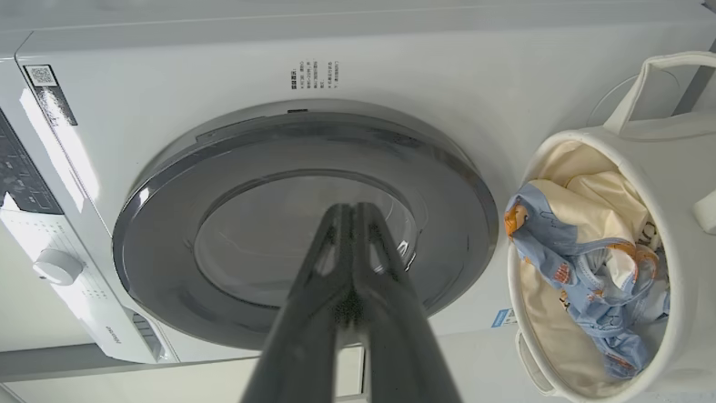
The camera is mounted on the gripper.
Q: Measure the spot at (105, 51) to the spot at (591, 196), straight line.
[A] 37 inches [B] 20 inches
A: [B]
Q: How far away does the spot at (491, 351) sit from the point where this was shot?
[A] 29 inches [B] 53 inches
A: [B]
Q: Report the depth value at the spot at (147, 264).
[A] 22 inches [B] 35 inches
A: [A]
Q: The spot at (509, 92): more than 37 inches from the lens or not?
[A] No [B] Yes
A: [A]
